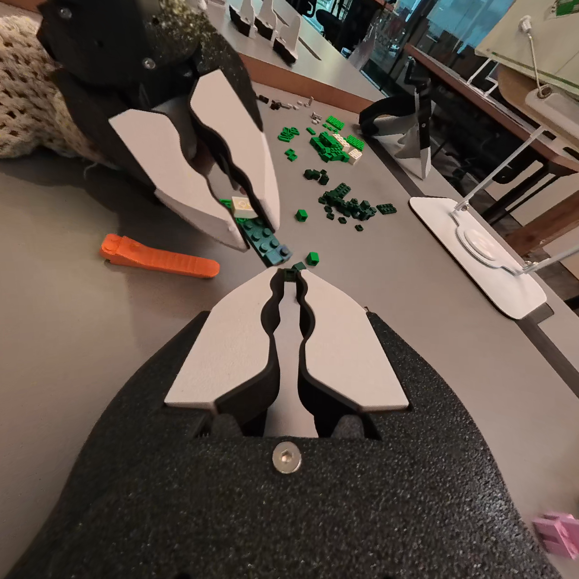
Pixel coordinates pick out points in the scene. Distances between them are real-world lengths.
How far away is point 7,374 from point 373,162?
489 millimetres

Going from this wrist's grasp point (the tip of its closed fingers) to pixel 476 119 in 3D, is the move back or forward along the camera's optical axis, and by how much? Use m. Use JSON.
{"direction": "forward", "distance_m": 1.253}

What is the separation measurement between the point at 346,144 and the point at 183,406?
0.441 m

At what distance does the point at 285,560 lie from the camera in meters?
0.038

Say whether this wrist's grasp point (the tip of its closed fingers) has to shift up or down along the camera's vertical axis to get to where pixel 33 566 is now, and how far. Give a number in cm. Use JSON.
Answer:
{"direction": "down", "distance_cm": 5.4}

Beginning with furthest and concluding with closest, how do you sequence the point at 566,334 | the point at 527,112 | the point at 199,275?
the point at 566,334, the point at 527,112, the point at 199,275

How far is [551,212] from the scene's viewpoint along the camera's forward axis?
1736mm

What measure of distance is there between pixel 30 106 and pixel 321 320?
234 mm

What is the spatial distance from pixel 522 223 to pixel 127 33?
3890 mm

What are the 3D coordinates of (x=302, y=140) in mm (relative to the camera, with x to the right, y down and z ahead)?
(19, -225, 366)

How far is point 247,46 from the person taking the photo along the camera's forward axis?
0.412m

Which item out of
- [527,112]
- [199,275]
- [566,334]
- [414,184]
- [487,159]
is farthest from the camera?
[487,159]

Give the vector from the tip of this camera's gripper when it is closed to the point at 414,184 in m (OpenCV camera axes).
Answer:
(0.226, -0.180, 0.296)

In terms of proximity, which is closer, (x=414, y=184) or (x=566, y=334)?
(x=566, y=334)

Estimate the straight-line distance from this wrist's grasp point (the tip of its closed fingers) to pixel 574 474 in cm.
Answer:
30.2

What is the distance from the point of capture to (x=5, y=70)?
150 mm

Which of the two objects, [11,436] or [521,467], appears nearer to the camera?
[11,436]

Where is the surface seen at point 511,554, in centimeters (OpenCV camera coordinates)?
(3.7, 4.5, 4.1)

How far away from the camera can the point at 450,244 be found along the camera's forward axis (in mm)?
352

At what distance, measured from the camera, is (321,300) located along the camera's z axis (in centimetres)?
10.1

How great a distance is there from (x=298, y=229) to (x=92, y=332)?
185mm

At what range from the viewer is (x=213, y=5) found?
0.472 metres

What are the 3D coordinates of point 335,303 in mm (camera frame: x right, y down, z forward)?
(19, 6, 99)

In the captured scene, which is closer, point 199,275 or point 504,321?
point 199,275

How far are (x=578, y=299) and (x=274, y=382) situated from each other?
159.9cm

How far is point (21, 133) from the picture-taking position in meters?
0.162

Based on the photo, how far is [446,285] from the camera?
0.969 feet
